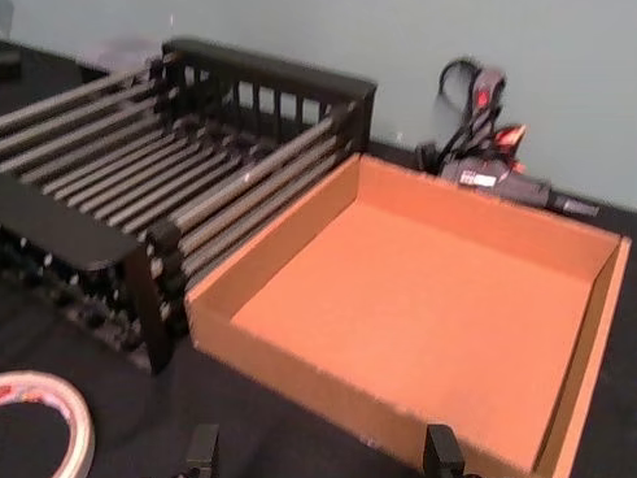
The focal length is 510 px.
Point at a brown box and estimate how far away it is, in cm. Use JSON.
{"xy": [404, 301], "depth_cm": 33.6}
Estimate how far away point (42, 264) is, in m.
0.324
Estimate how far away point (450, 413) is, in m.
0.272
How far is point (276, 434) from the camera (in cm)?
26.1
